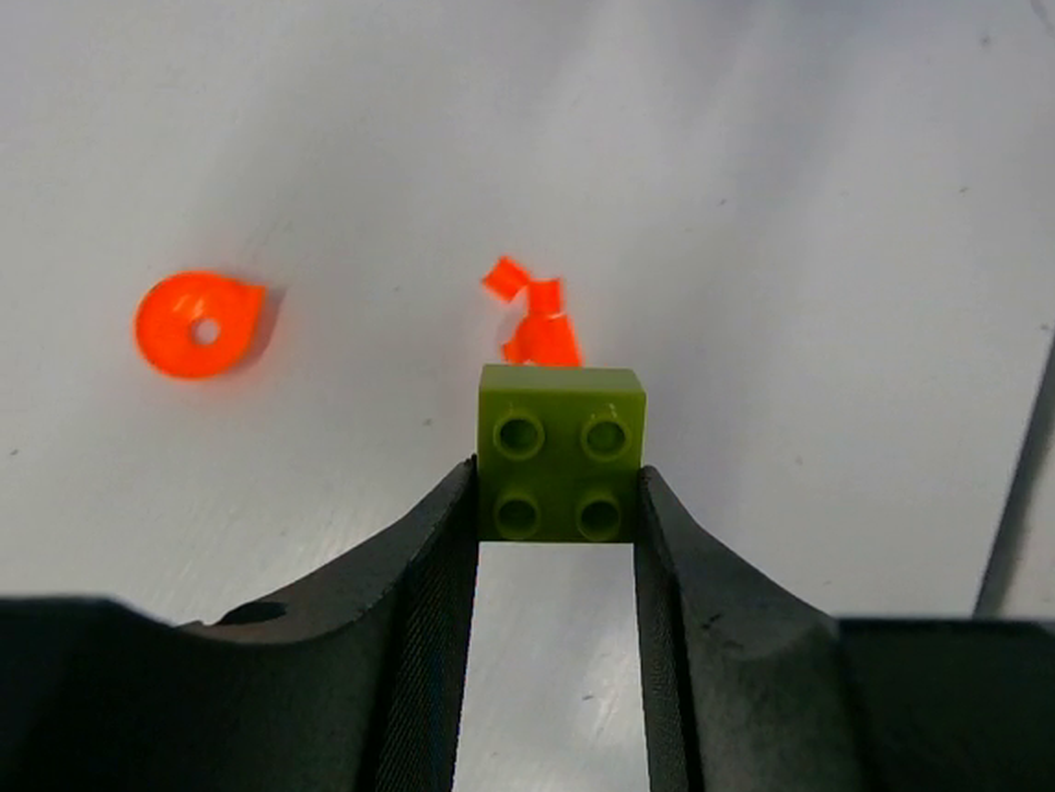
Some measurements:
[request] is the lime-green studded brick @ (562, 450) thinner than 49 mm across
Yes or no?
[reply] Yes
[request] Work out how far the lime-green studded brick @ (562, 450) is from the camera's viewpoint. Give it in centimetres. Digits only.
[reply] 13.8
